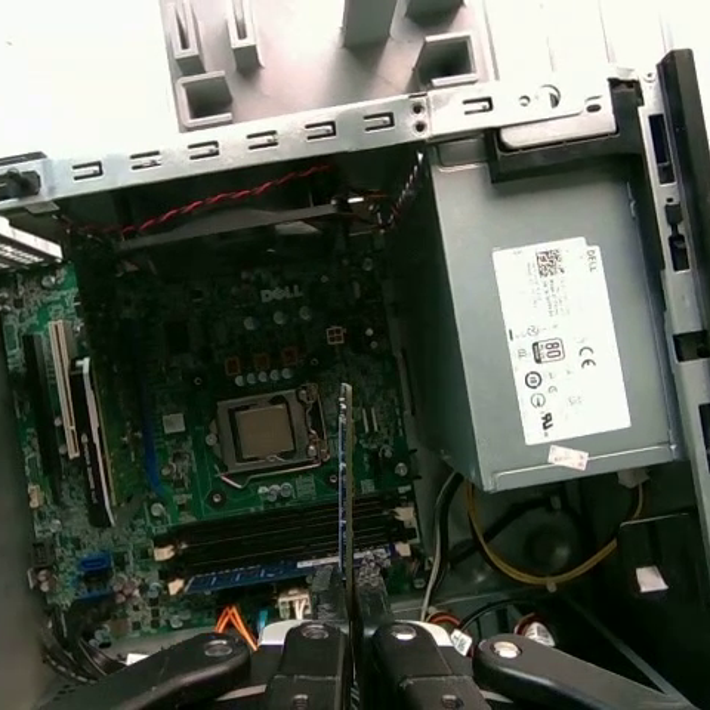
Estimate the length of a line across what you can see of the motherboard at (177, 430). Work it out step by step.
Actual span ≈ 24.6 cm
Edge pixels: (23, 450), (406, 402)
Span in pixels = sqrt((406 - 23)^2 + (450 - 402)^2) = 386 px
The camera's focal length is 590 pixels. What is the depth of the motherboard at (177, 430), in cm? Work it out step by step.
Depth = focal length * actual span / span in pixels = 590 * 24.6 / 386 = 37.6 cm
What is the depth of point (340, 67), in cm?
38.3
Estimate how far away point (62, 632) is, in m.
0.357
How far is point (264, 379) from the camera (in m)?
0.366
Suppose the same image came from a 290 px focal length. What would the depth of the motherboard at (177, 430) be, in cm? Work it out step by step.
Depth = focal length * actual span / span in pixels = 290 * 24.6 / 386 = 18.5 cm
